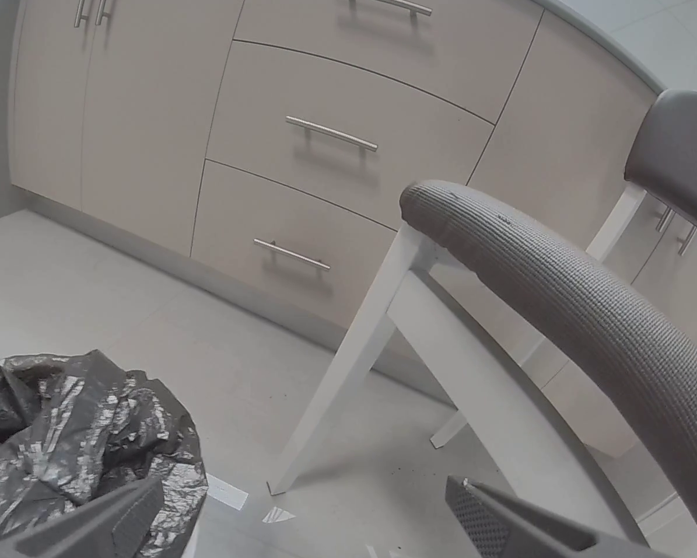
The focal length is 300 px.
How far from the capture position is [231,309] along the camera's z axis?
0.712 m

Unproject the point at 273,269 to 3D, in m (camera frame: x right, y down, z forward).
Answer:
(-0.151, -0.022, 0.607)

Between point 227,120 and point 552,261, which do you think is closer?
point 552,261

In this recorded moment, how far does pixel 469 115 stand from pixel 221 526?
2.287 ft

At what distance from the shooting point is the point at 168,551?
102mm

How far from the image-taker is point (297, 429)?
12.47 inches

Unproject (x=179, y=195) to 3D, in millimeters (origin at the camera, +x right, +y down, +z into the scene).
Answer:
(-344, -187, 569)

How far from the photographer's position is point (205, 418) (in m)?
0.428

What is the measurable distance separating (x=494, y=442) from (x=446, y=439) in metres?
0.515

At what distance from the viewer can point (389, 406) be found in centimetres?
63.8

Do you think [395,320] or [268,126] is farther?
[268,126]

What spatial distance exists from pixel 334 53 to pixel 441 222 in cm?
42.4

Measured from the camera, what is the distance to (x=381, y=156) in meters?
0.491

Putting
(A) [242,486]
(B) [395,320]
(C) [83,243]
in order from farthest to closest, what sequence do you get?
(C) [83,243] > (A) [242,486] > (B) [395,320]

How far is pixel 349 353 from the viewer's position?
10.21 inches

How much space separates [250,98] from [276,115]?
57 millimetres

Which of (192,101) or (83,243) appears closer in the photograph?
(192,101)

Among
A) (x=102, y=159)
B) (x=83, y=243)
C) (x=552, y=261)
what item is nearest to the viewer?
(x=552, y=261)

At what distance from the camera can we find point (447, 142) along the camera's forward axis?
465 millimetres

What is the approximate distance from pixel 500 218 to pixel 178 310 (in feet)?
2.214

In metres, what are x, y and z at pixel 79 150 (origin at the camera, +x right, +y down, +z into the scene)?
(-0.638, -0.352, 0.548)

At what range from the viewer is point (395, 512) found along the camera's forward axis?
41.8cm

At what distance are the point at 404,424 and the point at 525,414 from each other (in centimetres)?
54.3
